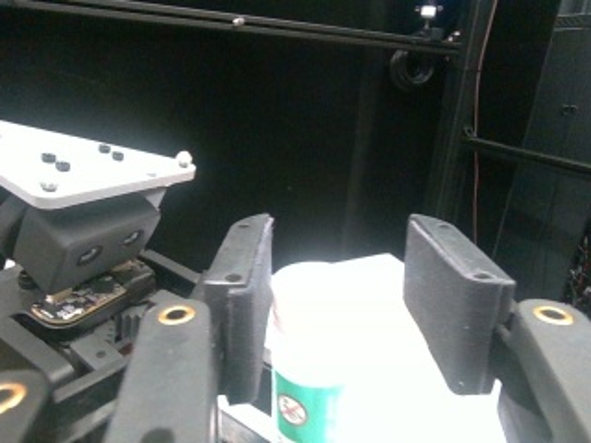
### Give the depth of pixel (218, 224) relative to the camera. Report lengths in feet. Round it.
4 feet

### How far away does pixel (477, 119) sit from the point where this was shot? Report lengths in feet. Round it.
5 feet

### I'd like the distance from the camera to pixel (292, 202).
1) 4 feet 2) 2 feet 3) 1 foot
1)

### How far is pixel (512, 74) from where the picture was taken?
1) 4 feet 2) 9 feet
1)

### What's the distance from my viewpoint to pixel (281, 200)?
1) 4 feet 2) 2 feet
1)

